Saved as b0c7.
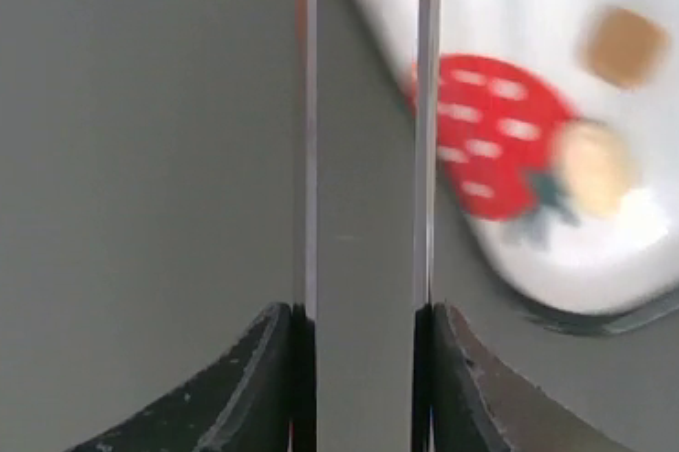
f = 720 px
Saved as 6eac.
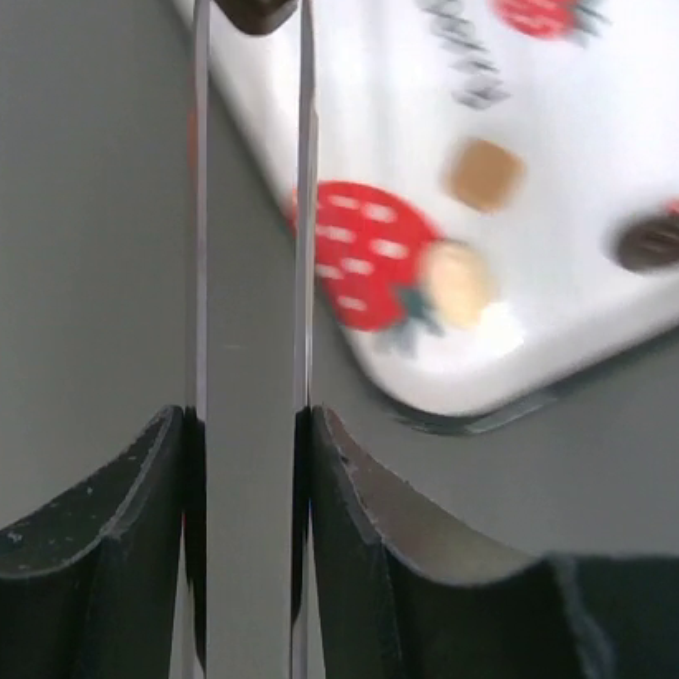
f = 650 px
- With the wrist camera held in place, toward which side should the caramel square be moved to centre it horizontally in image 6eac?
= left
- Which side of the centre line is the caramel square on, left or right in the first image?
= right
